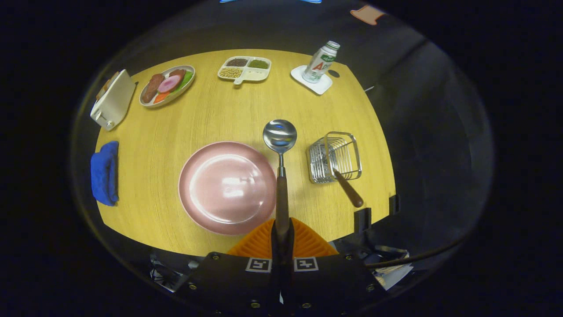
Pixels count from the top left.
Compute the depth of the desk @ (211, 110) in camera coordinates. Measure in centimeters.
Approx. 30.2 centimeters.
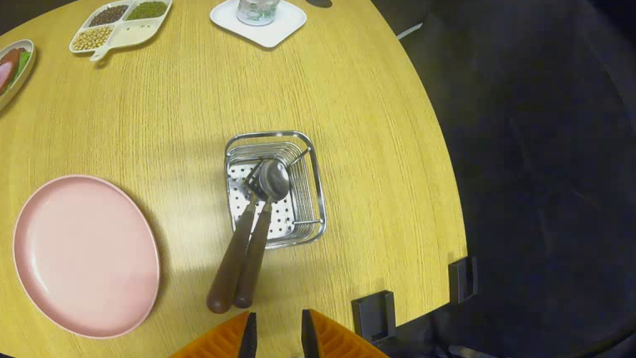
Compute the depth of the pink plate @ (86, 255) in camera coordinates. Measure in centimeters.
Approx. 20.2 centimeters.
